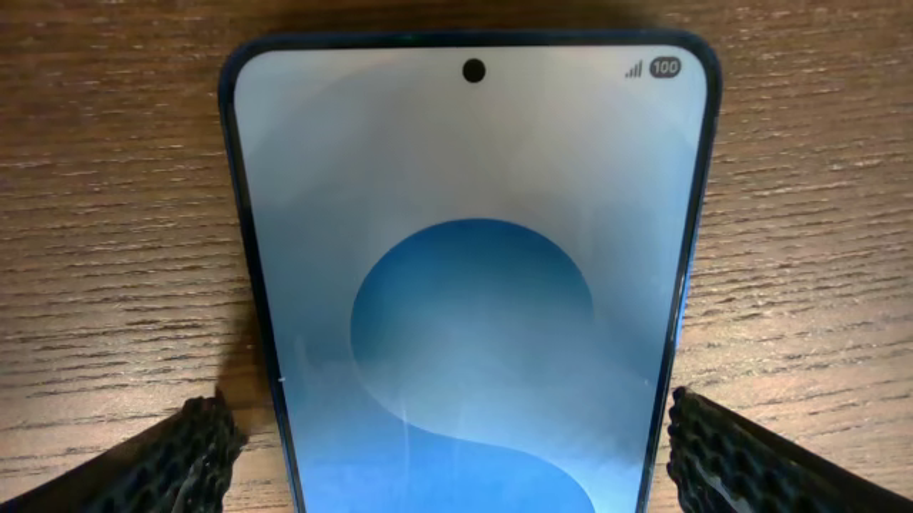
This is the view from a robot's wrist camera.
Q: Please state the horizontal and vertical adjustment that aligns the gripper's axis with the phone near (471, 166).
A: right: 0.3 centimeters, then up: 5.3 centimeters
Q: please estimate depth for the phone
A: approx. 7.5 centimeters
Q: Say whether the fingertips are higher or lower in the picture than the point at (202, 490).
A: higher
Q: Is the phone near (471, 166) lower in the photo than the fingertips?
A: no
